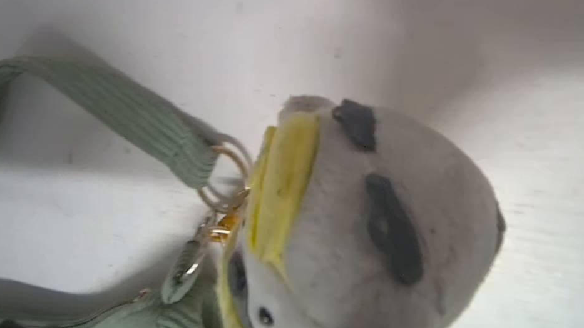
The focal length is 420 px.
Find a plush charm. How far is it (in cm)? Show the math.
Location: (338, 305)
Edge pixels: (247, 197), (448, 325)
Size in pixels = sqrt((448 - 247)^2 + (325 - 197)^2) = 238 px
Actual size: about 4.4 cm
Distance from the camera = focal length * actual size / size in pixels = 420 * 4.4 / 238 = 7.8 cm
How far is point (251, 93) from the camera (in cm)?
17.8
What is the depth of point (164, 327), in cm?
20.1
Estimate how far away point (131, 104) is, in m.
0.200
